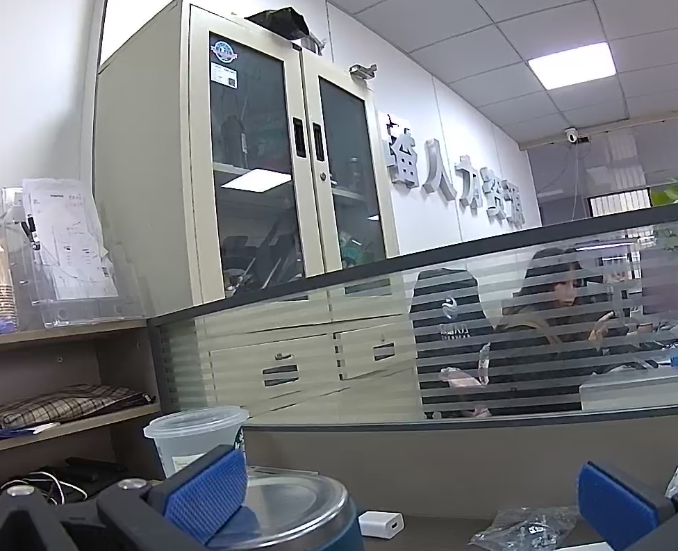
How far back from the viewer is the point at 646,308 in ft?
1.515

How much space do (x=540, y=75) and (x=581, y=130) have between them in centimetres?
140.6

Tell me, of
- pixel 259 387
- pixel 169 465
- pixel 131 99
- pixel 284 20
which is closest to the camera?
pixel 169 465

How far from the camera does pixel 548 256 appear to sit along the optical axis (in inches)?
20.70

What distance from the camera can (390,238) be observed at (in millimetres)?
1567

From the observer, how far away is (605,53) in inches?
113.41

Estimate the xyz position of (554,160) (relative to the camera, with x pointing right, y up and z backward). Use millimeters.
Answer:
(1998, 1135, -4539)

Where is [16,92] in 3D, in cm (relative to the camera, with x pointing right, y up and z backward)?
(-84.0, 48.6, -108.0)

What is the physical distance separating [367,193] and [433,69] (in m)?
2.071

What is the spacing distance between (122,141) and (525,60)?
2.823 m

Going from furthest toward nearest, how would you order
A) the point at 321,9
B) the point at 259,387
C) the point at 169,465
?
the point at 321,9, the point at 259,387, the point at 169,465

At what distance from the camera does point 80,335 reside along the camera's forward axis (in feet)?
2.886

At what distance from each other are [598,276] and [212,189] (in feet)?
2.531

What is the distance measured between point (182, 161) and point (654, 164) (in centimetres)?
455.5

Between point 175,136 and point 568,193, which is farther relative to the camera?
point 568,193

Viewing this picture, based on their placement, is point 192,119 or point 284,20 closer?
point 192,119

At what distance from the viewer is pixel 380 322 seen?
26.06 inches

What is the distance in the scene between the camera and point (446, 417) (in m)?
0.603

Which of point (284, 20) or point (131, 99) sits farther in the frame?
point (284, 20)

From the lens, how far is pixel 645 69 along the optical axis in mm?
3062

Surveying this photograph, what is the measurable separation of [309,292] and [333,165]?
2.411 feet

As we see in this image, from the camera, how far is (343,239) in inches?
54.85

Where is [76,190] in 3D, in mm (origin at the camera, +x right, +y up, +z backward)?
(-612, 210, -1082)
